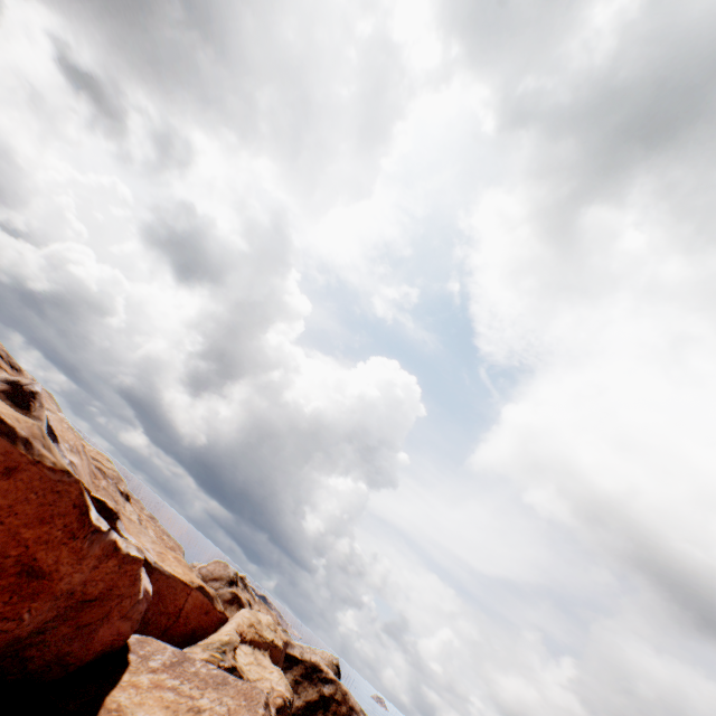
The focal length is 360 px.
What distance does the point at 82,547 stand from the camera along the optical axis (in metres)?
13.6

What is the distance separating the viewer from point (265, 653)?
35.7m

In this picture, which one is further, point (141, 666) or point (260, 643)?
point (260, 643)

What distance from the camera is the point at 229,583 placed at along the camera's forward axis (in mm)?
49812

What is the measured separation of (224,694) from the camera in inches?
783

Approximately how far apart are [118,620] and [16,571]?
34.1ft

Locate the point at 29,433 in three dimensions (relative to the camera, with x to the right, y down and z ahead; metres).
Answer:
(-10.09, 2.32, 11.00)

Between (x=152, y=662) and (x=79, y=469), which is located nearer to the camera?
(x=152, y=662)

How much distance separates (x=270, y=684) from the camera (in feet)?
101

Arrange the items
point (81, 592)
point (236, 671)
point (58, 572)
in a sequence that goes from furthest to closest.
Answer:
point (236, 671) → point (81, 592) → point (58, 572)

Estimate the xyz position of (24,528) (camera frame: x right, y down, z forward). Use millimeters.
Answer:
(-10487, 5358, 11242)

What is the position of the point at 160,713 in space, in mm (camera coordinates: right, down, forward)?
(-9670, 17394, 17531)

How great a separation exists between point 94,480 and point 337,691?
35.4 meters

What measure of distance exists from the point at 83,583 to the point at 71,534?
13.8ft

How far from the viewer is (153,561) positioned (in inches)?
1192

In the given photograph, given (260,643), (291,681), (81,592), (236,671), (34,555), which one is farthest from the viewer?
(291,681)

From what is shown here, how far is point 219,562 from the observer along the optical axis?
174 feet

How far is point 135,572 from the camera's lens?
18859 mm

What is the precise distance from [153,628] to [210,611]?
5.00m

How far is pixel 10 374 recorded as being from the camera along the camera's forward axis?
47.8 metres

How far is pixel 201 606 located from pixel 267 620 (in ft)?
32.6

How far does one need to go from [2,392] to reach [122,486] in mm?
24735

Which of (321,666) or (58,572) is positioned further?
(321,666)
